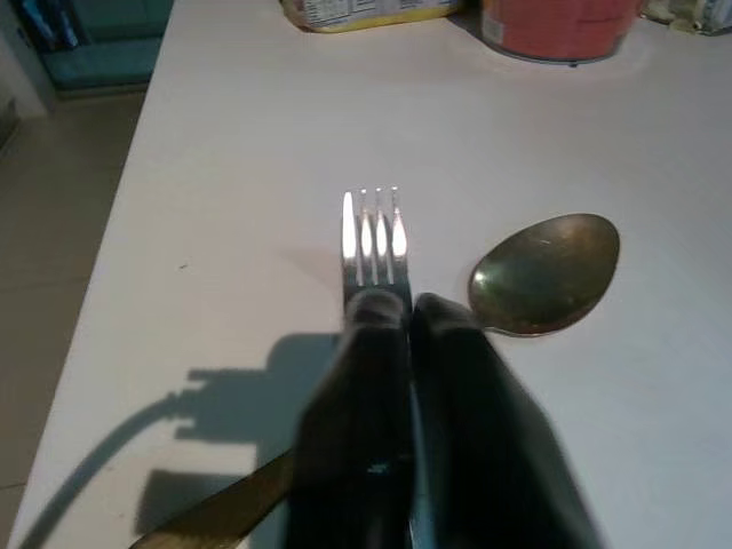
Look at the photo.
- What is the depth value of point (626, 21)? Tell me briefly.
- That's 29.5cm.
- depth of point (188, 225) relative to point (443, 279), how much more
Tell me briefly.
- Just about 2.8cm.
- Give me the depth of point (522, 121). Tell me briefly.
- Its depth is about 26.7cm.
